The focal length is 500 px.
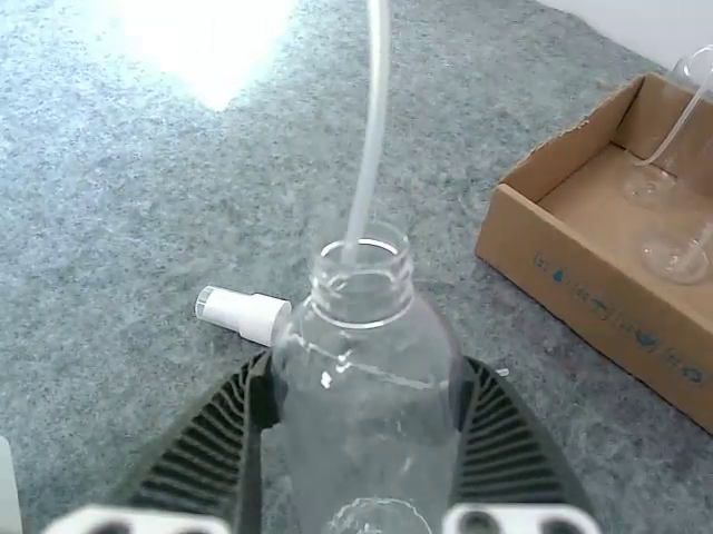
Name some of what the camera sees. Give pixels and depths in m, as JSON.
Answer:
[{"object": "upright bottle", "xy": [368, 335], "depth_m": 0.110}, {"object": "bottles", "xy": [368, 379], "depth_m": 0.110}]

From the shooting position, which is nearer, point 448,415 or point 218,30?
point 448,415

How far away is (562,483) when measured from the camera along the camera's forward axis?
0.269ft

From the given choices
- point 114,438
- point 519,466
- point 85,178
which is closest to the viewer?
point 519,466

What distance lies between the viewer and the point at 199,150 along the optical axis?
0.318 metres

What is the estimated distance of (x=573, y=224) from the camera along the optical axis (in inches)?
11.86

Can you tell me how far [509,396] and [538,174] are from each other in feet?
0.680

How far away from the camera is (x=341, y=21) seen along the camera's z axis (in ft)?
1.397

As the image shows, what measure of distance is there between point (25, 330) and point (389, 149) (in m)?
0.226

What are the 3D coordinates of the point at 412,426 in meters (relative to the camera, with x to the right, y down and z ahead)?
(0.010, 0.036, 0.114)

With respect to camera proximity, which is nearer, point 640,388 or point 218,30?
point 640,388

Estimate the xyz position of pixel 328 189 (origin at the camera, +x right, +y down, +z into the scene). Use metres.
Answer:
(-0.024, -0.048, 0.303)

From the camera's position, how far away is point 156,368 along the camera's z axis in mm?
231

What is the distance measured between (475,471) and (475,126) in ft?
0.991

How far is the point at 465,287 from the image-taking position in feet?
0.876

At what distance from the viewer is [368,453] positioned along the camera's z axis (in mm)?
117

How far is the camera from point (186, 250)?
0.888 feet

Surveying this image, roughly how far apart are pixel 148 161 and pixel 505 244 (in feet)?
0.715
